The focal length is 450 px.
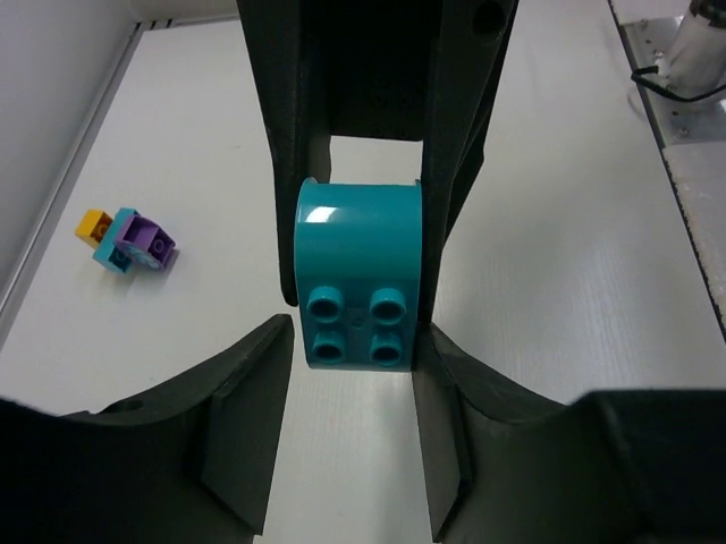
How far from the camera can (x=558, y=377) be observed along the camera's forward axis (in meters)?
0.37

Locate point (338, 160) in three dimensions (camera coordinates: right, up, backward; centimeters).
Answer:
(-3.2, 13.8, -52.0)

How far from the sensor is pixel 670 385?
356 millimetres

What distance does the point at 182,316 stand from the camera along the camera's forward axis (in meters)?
0.45

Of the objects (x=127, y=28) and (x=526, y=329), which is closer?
(x=526, y=329)

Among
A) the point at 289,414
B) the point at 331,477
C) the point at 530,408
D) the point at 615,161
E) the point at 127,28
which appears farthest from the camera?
the point at 127,28

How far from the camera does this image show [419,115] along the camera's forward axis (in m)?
0.17

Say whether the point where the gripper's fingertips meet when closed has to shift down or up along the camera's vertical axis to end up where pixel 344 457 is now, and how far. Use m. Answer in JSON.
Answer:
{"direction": "down", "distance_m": 0.133}

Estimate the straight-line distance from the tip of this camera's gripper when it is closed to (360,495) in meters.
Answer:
0.26

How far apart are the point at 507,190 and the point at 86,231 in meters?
0.43

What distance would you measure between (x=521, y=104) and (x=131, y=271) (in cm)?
48.5

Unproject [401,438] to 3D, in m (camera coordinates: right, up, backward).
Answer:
(0.029, -0.133, -0.368)

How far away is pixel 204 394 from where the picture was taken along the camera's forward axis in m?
0.08

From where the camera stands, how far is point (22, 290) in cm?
51.3

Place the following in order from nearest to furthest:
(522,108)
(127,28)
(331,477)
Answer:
(331,477)
(522,108)
(127,28)

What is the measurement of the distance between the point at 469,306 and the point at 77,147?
1.909 ft

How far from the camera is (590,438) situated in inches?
1.43

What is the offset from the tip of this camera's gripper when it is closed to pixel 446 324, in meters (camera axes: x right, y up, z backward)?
(0.080, -0.027, -0.258)

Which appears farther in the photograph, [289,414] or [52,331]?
[52,331]

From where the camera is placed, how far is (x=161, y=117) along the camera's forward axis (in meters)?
0.60

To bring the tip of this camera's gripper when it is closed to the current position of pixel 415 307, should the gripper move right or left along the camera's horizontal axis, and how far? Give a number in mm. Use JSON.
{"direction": "right", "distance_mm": 19}

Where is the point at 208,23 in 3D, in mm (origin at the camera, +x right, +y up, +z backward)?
(-252, 406, -699)

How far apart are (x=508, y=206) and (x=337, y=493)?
12.46 inches

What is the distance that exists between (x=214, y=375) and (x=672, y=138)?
0.54m

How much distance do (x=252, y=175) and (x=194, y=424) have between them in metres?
0.49

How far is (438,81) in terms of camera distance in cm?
11.5
